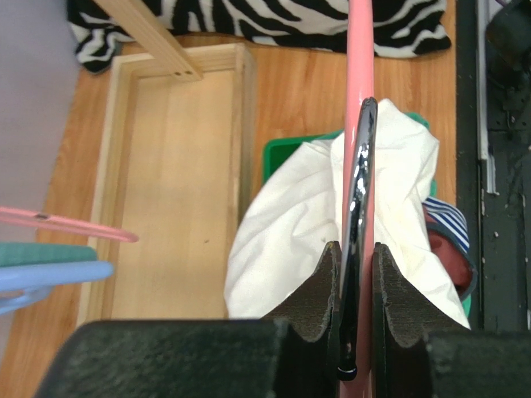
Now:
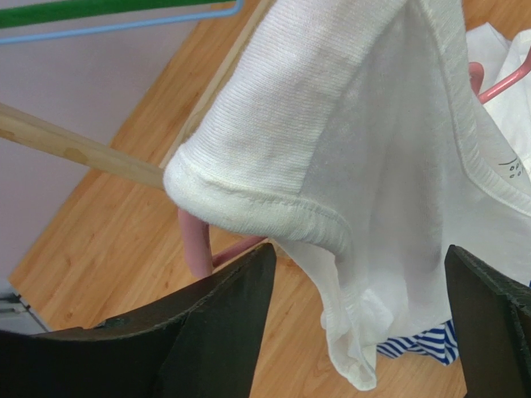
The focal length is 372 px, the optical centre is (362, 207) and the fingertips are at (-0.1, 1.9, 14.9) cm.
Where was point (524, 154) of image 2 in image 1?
[385, 239]
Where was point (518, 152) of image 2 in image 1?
[380, 240]
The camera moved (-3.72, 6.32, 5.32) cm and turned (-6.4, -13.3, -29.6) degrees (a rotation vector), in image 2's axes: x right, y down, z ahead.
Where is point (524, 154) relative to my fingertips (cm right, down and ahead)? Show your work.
Match in image 1: (385, 239)
Lens distortion: small
Corrected for the turn = (385, 239) rotated by (6.4, 13.3, 29.6) degrees = (461, 229)
Shift in y = 229 - 154 = 75 px
Pixels from centre = 229 - 207 = 22 px
Depth = (focal length × move down - pixels from centre × move ahead) / shift = (372 × 6.32 - 22 × 5.32) / 75 = (2351.04 - 117.04) / 75 = 2234 / 75 = 29.8 cm
Right of the camera = (x - centre x) × depth / focal length = (524 - 362) × 29.8 / 372 = 13.0 cm
Down from the camera = (y - centre y) × depth / focal length = (154 - 207) × 29.8 / 372 = -4.2 cm
From the fingertips = (right, down, depth) - fingertips = (13.0, -4.2, 29.8) - (-0.1, 1.9, 14.9) = (13.1, -6.1, 14.9) cm
Would the fingertips close on that exact spot? no
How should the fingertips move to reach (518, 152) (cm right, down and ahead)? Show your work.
Match in image 1: (380, 240)
Lens distortion: small
Corrected for the turn = (380, 240) rotated by (6.4, 13.3, 29.6) degrees = (456, 227)
Shift in y = 227 - 152 = 75 px
Pixels from centre = 227 - 207 = 20 px
Depth = (focal length × move down - pixels from centre × move ahead) / shift = (372 × 6.32 - 20 × 5.32) / 75 = (2351.04 - 106.4) / 75 = 2244.64 / 75 = 29.9 cm
Right of the camera = (x - centre x) × depth / focal length = (518 - 362) × 29.9 / 372 = 12.5 cm
Down from the camera = (y - centre y) × depth / focal length = (152 - 207) × 29.9 / 372 = -4.4 cm
From the fingertips = (right, down, depth) - fingertips = (12.5, -4.4, 29.9) - (-0.1, 1.9, 14.9) = (12.6, -6.3, 15.0) cm
Would the fingertips close on that exact spot? no
